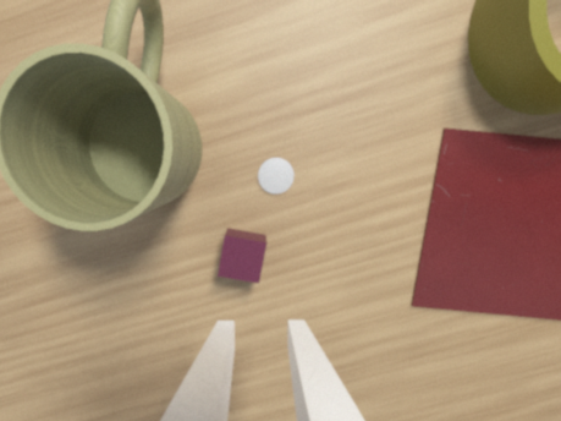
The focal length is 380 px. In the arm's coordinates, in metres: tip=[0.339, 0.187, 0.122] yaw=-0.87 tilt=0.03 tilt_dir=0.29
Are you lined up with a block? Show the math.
Block: pixel (242, 255)
Where the gripper would land: (258, 265)
Error right in the picture ≈ -0.008 m
Error up in the picture ≈ 0.006 m
Picture right, in the arm's axes = (cos(yaw), sin(yaw)) = (cos(-0.87), sin(-0.87)) = (0.645, -0.764)
Picture up, in the arm's axes = (-sin(yaw), cos(yaw)) = (0.764, 0.645)
Move = error right * picture right + error up * picture up = -0.008 * (0.645, -0.764) + 0.006 * (0.764, 0.645) = (-0.001, 0.010) m
Goal = tip + move = (0.339, 0.187) + (-0.001, 0.010) = (0.338, 0.197) m
Length of the move = sqrt((-0.001)^2 + 0.010^2) = 0.010 m
Lined up (within 0.02 m)? 0.010 < 0.02, so yes
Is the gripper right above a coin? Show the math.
Coin: pixel (275, 175)
Where the gripper would land: (258, 265)
Error right in the picture ≈ 0.011 m
Error up in the picture ≈ 0.048 m
Picture right, in the arm's axes = (cos(yaw), sin(yaw)) = (cos(-0.87), sin(-0.87)) = (0.645, -0.764)
Picture up, in the arm's axes = (-sin(yaw), cos(yaw)) = (0.764, 0.645)
Move = error right * picture right + error up * picture up = 0.011 * (0.645, -0.764) + 0.048 * (0.764, 0.645) = (0.044, 0.023) m
Goal = tip + move = (0.339, 0.187) + (0.044, 0.023) = (0.383, 0.210) m
Length of the move = sqrt(0.044^2 + 0.023^2) = 0.050 m
Lined up (within 0.02 m)? 0.050 >= 0.02, so no
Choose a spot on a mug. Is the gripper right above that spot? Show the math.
Mug: pixel (95, 127)
Where the gripper would land: (258, 265)
Error right in the picture ≈ -0.093 m
Error up in the picture ≈ 0.077 m
Picture right, in the arm's axes = (cos(yaw), sin(yaw)) = (cos(-0.87), sin(-0.87)) = (0.645, -0.764)
Picture up, in the arm's axes = (-sin(yaw), cos(yaw)) = (0.764, 0.645)
Move = error right * picture right + error up * picture up = -0.093 * (0.645, -0.764) + 0.077 * (0.764, 0.645) = (-0.001, 0.121) m
Goal = tip + move = (0.339, 0.187) + (-0.001, 0.121) = (0.338, 0.308) m
Length of the move = sqrt((-0.001)^2 + 0.121^2) = 0.121 m
Lined up (within 0.02 m)? 0.121 >= 0.02, so no
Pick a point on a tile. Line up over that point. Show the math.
Tile: pixel (493, 227)
Where the gripper would land: (258, 265)
Error right in the picture ≈ 0.141 m
Error up in the picture ≈ 0.016 m
Picture right, in the arm's axes = (cos(yaw), sin(yaw)) = (cos(-0.87), sin(-0.87)) = (0.645, -0.764)
Picture up, in the arm's axes = (-sin(yaw), cos(yaw)) = (0.764, 0.645)
Move = error right * picture right + error up * picture up = 0.141 * (0.645, -0.764) + 0.016 * (0.764, 0.645) = (0.103, -0.097) m
Goal = tip + move = (0.339, 0.187) + (0.103, -0.097) = (0.442, 0.090) m
Length of the move = sqrt(0.103^2 + (-0.097)^2) = 0.141 m
Lined up before moving (within 0.02 m)? 0.141 >= 0.02, so no
